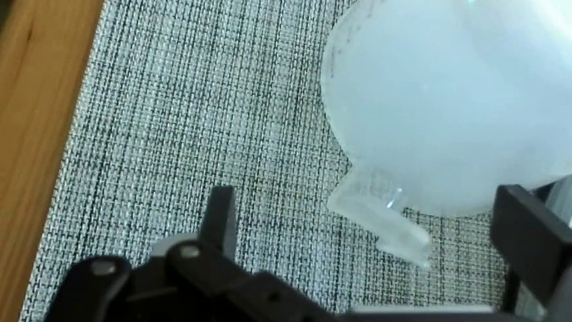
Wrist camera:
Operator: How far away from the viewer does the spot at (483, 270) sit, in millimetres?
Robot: About 246 mm from the camera.
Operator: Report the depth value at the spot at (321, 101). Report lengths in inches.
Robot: 9.8 in or so.
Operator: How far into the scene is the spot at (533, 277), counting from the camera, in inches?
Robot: The depth is 5.4 in.
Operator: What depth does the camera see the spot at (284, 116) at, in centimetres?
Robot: Roughly 24.2 cm.
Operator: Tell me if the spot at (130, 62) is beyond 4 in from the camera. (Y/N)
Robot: Y
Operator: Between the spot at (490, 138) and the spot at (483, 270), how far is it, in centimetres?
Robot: About 9.6 cm, straight-line.
